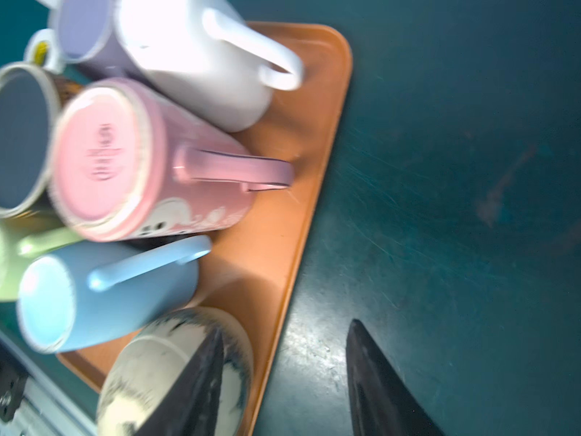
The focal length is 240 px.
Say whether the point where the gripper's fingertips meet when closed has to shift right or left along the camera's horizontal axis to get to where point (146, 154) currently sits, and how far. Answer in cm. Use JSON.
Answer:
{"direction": "left", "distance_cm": 6.5}

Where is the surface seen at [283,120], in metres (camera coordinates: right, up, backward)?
(-0.007, 0.082, -0.215)

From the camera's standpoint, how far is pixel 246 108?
204 millimetres

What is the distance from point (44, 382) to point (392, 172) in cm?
46.5

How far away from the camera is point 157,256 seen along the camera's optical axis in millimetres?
176

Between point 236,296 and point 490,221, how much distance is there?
0.667ft

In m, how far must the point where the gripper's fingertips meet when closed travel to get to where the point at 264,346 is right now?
0.136

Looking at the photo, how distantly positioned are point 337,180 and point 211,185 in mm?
103

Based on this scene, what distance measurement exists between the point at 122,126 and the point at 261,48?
9.7 centimetres

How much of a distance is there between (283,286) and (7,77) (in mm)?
247

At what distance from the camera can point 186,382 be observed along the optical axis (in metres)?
0.069

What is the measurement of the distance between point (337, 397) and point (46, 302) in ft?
0.714

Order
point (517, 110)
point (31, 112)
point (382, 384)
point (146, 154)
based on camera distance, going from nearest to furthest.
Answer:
point (382, 384) → point (146, 154) → point (31, 112) → point (517, 110)

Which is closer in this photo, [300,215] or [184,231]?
[184,231]

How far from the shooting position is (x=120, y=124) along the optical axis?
119 mm

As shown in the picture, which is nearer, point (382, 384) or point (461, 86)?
point (382, 384)

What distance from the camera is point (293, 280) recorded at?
0.209m

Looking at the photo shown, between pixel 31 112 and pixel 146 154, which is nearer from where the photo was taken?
pixel 146 154

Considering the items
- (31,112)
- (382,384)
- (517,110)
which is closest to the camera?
(382,384)

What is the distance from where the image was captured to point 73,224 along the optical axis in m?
0.126

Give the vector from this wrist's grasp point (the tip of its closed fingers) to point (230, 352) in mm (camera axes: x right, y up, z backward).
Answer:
(-38, -46, -84)

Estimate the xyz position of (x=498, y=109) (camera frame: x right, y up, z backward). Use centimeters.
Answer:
(14.3, 7.0, -17.6)

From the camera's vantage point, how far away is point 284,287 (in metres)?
0.214

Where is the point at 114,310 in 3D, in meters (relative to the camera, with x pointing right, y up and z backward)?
(-0.122, -0.059, -0.163)

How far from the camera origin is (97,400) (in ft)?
0.910

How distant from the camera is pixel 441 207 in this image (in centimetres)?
18.5

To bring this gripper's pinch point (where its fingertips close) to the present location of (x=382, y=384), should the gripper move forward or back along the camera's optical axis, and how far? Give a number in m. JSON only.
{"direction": "back", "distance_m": 0.025}
